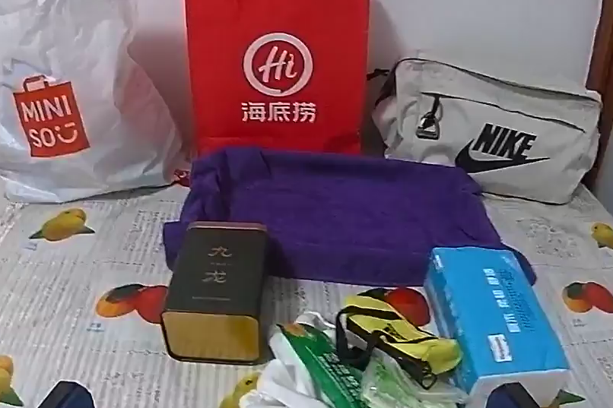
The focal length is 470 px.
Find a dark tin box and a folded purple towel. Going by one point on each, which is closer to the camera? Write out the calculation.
Dark tin box: pixel (216, 295), depth ≈ 36.2 cm
Folded purple towel: pixel (338, 212), depth ≈ 56.6 cm
Comparison: 36.2 < 56.6
Closer to the camera: dark tin box
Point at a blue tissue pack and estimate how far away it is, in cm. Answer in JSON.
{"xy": [497, 326], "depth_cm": 34.8}
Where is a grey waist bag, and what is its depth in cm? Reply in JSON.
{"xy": [490, 136], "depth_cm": 58.6}
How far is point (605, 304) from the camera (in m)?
0.45
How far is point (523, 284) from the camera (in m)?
0.39
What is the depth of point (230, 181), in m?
0.60
